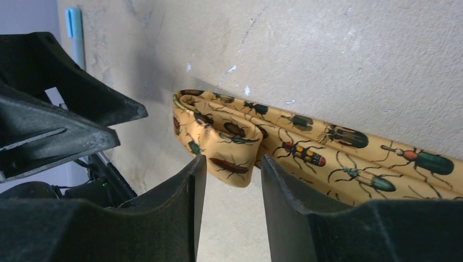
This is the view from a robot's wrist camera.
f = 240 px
**Question:** How much lateral travel brings the tool tip in line with the blue pen in centimetres? Roughly is fine.
**Answer:** Left 25 cm.

**Question:** After going 50 cm forward, am I still short of the blue pen?
**Answer:** No.

**Question:** In a straight line, how far is the fabric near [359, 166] from the fingertips in centimetres? Roughly is fine.
**Answer:** 7 cm.

